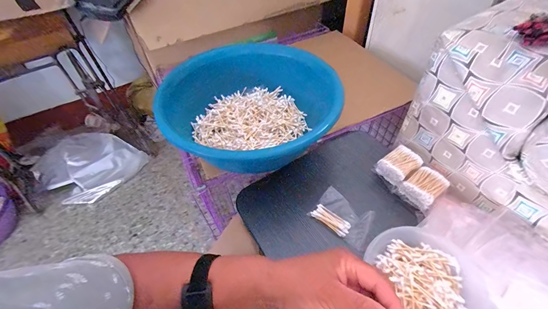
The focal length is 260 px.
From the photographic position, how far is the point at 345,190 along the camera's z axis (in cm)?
63.2

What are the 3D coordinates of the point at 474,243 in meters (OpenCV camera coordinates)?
(0.326, 0.146, 0.427)

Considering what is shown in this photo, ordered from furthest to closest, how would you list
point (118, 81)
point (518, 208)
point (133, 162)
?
point (118, 81) → point (133, 162) → point (518, 208)

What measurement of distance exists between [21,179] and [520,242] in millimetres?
1580

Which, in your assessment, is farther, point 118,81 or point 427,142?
point 118,81

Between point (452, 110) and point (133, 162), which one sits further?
point (133, 162)

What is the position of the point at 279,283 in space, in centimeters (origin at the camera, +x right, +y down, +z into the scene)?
(0.6, 13.6, 27.7)

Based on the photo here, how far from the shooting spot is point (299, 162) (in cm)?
65.2

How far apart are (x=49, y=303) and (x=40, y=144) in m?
1.29

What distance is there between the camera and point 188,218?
3.575ft

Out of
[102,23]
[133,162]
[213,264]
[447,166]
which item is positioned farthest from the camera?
[133,162]

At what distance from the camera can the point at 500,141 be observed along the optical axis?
0.41 m

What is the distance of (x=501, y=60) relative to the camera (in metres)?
0.38

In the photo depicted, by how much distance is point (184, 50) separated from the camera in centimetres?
87.7

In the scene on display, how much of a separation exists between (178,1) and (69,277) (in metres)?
0.78

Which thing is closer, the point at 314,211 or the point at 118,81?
the point at 314,211

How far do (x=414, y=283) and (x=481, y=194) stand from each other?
241mm

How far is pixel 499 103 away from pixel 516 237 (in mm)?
225

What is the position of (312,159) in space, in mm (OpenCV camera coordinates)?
(96, 12, 662)

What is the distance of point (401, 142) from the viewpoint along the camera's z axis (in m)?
0.60

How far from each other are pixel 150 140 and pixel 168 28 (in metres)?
0.73

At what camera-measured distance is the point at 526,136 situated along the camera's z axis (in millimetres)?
392

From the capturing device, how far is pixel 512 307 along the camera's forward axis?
383mm
